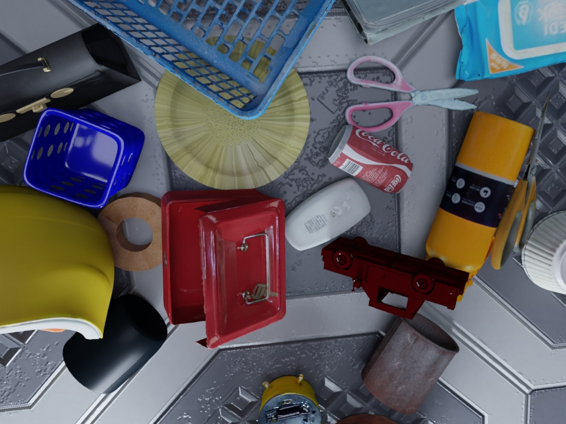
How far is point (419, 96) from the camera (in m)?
0.654
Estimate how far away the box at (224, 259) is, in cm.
64.2
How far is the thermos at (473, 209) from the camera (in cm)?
67.6
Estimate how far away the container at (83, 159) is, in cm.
59.1
